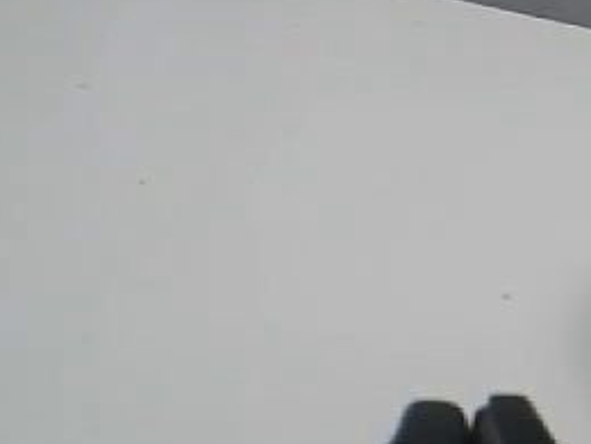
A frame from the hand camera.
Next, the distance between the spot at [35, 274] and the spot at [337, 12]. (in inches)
10.6 inches
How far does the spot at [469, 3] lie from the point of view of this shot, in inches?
26.4 inches
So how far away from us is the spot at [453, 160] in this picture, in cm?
50.7 centimeters
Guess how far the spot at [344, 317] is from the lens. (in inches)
16.2 inches
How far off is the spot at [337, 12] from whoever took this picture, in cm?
62.3 centimeters
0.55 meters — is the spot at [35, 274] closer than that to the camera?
Yep
